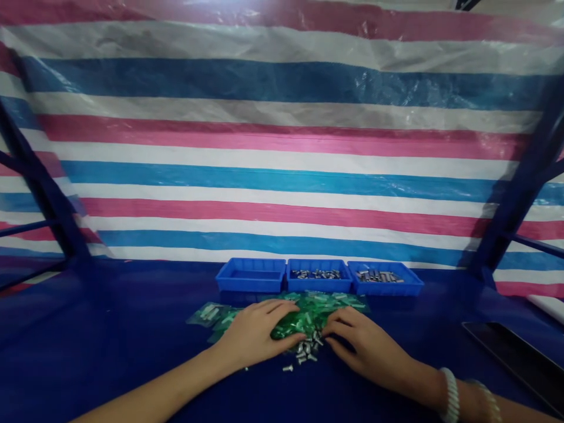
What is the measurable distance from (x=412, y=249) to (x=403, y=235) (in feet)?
0.250

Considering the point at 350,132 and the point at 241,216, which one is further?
the point at 241,216

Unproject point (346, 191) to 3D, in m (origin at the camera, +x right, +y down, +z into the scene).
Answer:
(0.178, -0.074, 0.499)

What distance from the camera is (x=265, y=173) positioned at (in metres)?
0.496

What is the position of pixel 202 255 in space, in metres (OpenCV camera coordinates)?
(-0.244, 0.182, 0.613)

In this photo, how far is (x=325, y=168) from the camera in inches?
18.38

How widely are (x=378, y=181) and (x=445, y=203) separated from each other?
0.197m

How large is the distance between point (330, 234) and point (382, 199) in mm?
195

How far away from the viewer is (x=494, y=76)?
31.5 centimetres

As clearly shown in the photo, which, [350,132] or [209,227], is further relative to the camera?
[209,227]

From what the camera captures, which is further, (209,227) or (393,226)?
(209,227)

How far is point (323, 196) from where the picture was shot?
0.513m

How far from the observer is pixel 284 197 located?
52.1cm

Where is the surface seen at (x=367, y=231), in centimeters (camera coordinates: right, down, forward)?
(25.4, 7.6, 53.5)

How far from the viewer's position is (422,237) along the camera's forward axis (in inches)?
20.00

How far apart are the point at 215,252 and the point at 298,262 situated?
0.282m

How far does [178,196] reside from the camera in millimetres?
532

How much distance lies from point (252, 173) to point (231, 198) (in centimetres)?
11.0

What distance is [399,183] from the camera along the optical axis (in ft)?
1.528

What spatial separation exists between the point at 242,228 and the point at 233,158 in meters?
0.264

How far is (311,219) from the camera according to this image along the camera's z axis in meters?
0.550
